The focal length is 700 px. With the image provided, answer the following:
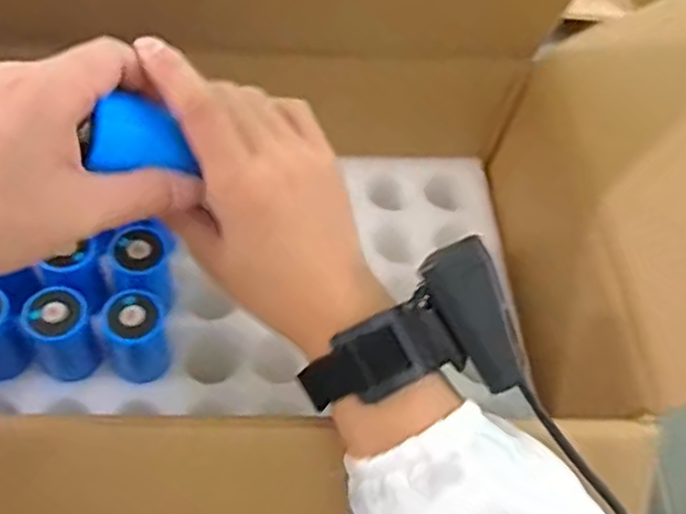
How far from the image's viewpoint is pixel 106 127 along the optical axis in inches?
11.75

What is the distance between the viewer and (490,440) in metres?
0.32

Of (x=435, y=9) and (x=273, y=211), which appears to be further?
(x=435, y=9)

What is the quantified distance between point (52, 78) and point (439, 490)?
0.772ft

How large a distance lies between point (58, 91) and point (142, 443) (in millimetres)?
177

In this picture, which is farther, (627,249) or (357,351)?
(627,249)

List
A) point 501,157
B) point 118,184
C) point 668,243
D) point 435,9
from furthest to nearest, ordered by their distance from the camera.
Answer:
1. point 501,157
2. point 435,9
3. point 668,243
4. point 118,184

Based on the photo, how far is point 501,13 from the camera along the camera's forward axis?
48.3cm

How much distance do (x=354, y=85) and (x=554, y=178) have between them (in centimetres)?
16.4

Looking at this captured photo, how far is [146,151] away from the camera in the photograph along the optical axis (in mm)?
318

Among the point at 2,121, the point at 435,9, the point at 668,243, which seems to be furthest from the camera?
the point at 435,9

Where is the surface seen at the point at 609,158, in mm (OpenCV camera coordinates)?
(163, -60, 465)

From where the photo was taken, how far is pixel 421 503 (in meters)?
0.31

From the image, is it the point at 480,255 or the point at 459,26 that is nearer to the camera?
the point at 480,255

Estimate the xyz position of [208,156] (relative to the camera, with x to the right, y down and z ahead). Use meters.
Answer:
(-0.060, -0.044, 0.308)

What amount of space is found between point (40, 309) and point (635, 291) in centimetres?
35.5

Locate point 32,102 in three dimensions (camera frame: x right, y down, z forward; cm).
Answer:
(-12.2, -6.1, 26.5)

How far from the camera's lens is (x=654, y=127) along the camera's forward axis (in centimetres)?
46.0

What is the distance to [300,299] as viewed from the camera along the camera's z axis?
32.1 cm

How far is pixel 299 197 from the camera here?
1.064 ft

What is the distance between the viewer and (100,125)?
0.30 meters

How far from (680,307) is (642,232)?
0.05 m

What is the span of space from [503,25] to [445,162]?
0.477 ft
